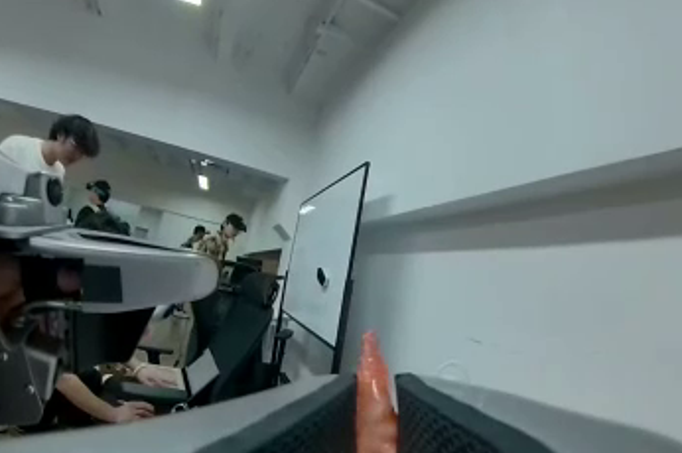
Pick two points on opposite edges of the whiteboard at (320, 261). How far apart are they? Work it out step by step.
Actual span ≈ 86.8 cm
Opposite edges: (309, 329), (335, 181)
Span in the image = sqrt((335 - 309)^2 + (329 - 181)^2) = 150 px
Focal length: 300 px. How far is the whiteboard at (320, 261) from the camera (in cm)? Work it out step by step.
Distance = focal length * actual span / span in the image = 300 * 86.8 / 150 = 173.6 cm
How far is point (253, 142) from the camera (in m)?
3.00
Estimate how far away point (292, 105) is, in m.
3.24
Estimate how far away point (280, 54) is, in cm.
276.2
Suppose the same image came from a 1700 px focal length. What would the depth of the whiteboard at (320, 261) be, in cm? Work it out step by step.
Distance = focal length * actual span / span in the image = 1700 * 86.8 / 150 = 983.7 cm
